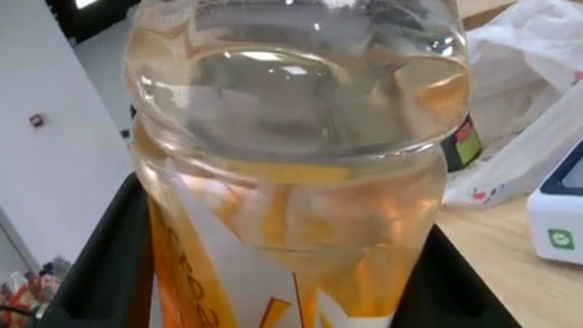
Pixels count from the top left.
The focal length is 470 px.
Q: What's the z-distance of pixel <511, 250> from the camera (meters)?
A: 0.418 meters.
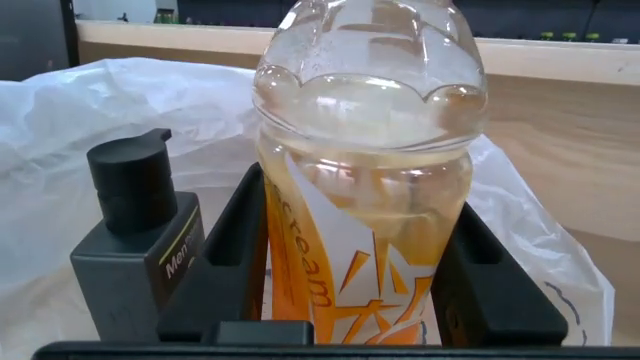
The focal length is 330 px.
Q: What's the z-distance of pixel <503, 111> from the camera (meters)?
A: 0.277 meters.
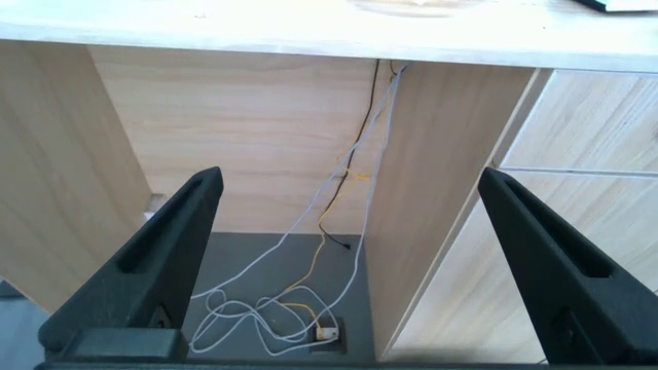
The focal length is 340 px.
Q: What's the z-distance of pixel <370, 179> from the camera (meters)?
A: 1.097 meters.
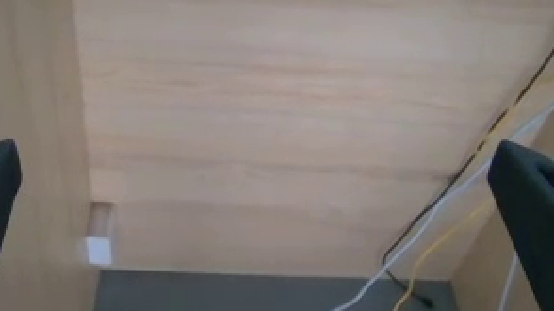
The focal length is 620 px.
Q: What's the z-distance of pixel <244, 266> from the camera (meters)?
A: 1.261 meters.
